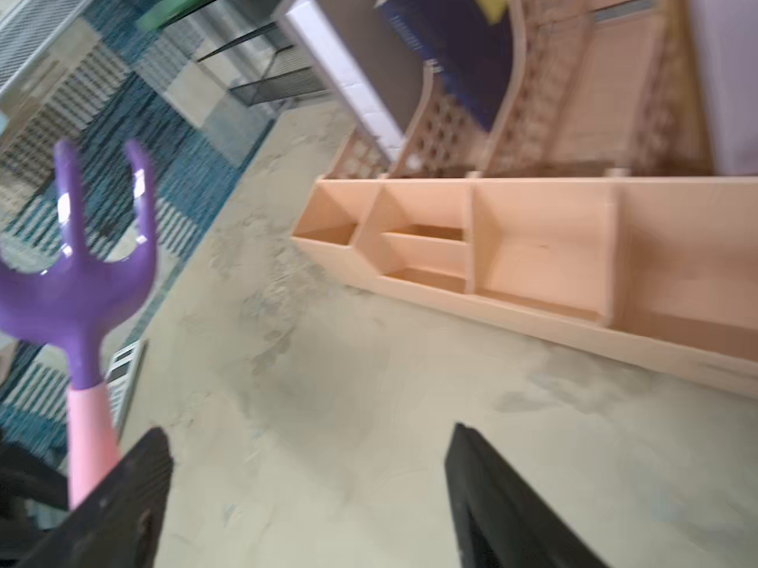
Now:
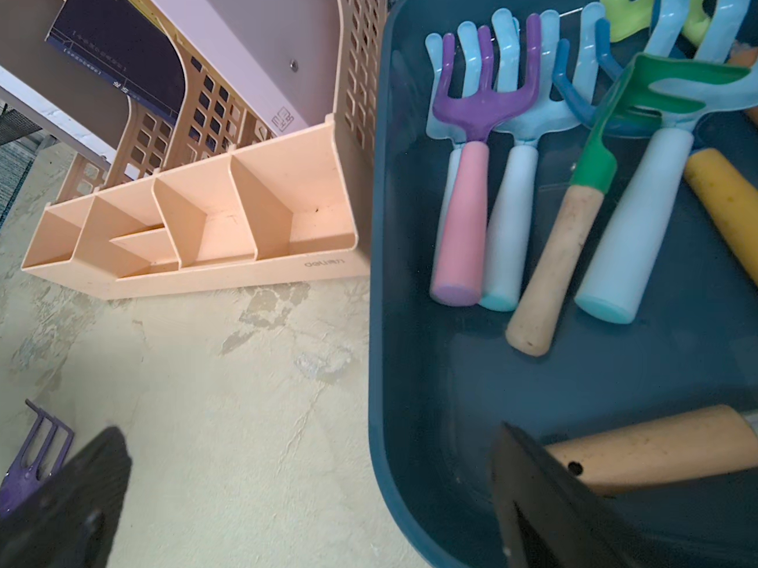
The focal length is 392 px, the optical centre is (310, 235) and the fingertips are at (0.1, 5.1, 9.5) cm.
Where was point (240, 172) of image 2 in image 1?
[617, 206]
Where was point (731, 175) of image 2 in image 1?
out of view
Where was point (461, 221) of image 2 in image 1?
out of view
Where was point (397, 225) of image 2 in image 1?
out of view
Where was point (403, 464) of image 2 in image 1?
out of view
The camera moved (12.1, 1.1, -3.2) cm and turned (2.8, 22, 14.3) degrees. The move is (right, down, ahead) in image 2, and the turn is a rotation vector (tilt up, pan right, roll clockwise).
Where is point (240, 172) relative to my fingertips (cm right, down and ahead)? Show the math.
In image 1: (617, 206)
Lens distortion: small
With the camera's turn undone = (617, 206) rotated by (-2.8, -22, -14.3) degrees = (413, 184)
Disparity in x = 413 − 240 = 173 px
Pixels from centre = 413 − 310 = 103 px
Depth = (focal length × move right − pixels from centre × move ahead) / disparity = (392 × 12.1 − 103 × (-3.2)) / 173 = (4743.2 − (-329.6)) / 173 = 5072.8 / 173 = 29.3 cm
Right of the camera ≈ -5.2 cm
Down from the camera ≈ -4.4 cm
From the fingertips = (right, down, depth) − fingertips = (-5.2, -4.4, 29.3) − (0.1, 5.1, 9.5) = (-5.3, -9.5, 19.8) cm
Would the fingertips close on that exact spot? no
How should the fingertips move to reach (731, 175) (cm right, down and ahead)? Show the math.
In image 1: out of view, so can't triangulate
Depth by eye ≈ 19.6 cm
Right of the camera ≈ 21.2 cm
Down from the camera ≈ -2.8 cm
From the fingertips = (right, down, depth) − fingertips = (21.2, -2.8, 19.6) − (0.1, 5.1, 9.5) = (21.1, -7.9, 10.1) cm
Would the fingertips close on that exact spot? no
